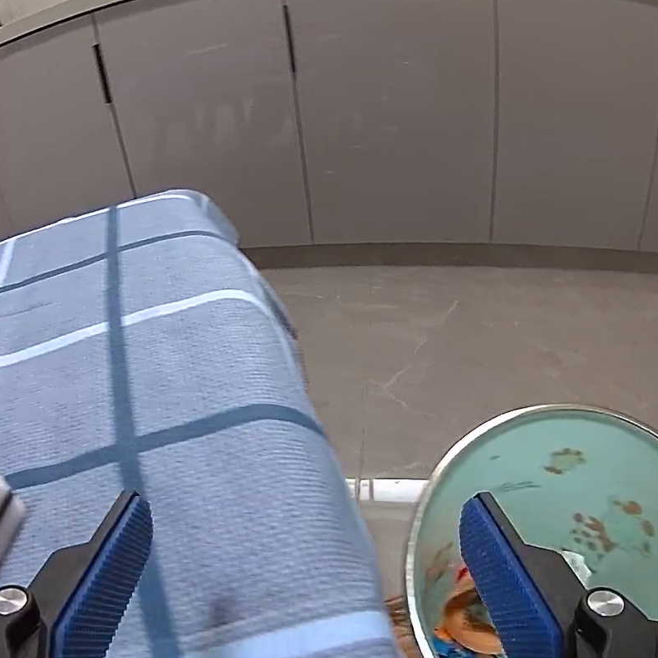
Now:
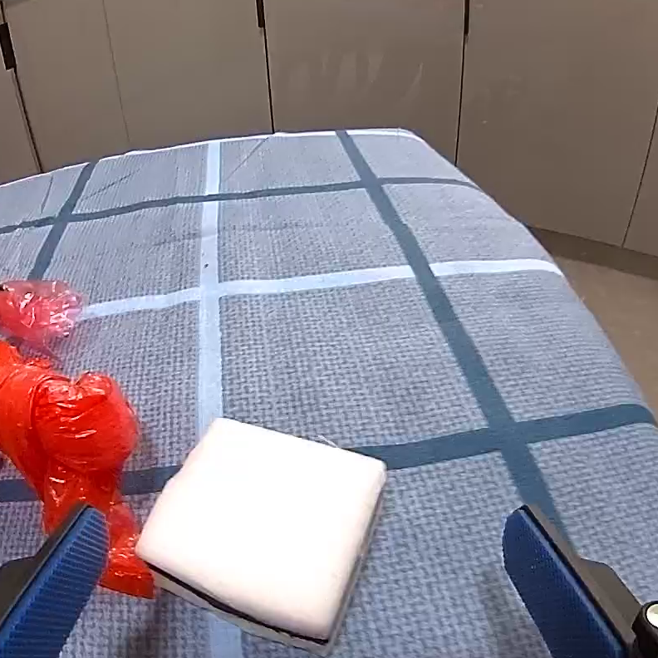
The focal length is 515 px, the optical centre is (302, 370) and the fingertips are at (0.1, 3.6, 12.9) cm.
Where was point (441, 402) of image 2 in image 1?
[89, 429]
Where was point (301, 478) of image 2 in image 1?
out of view
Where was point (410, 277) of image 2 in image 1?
[103, 332]
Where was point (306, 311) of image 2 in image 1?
[24, 375]
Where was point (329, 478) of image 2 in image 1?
out of view
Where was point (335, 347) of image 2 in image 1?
[33, 399]
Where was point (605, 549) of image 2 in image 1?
[176, 534]
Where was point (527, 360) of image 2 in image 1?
[170, 382]
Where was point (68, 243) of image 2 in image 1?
out of view
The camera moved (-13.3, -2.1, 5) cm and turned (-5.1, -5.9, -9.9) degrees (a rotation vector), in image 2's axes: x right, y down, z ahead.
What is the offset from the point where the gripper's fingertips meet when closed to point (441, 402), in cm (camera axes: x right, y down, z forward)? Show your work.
Match in image 1: (89, 429)
Lens distortion: too large to triangulate
Estimated depth ~ 18.9 cm
Right of the camera = (x - centre x) * depth / focal length = (441 - 302) * 18.9 / 515 = 5.1 cm
Down from the camera = (y - centre y) * depth / focal length = (402 - 370) * 18.9 / 515 = 1.2 cm
Offset = (right, down, depth) - fingertips = (5.1, 1.2, 18.9) - (0.1, 3.6, 12.9) = (5.0, -2.4, 6.0) cm
If I closed now, would that point be between the fingertips? no
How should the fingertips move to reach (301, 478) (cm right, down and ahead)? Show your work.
Match in image 1: out of view, so can't triangulate
Estimated depth ~ 13.9 cm
Right of the camera = (x - centre x) * depth / focal length = (301 - 302) * 13.9 / 515 = 0.0 cm
Down from the camera = (y - centre y) * depth / focal length = (478 - 370) * 13.9 / 515 = 2.9 cm
Offset = (right, down, depth) - fingertips = (0.0, 2.9, 13.9) - (0.1, 3.6, 12.9) = (-0.1, -0.7, 1.0) cm
If I closed now, would that point be between the fingertips? maybe
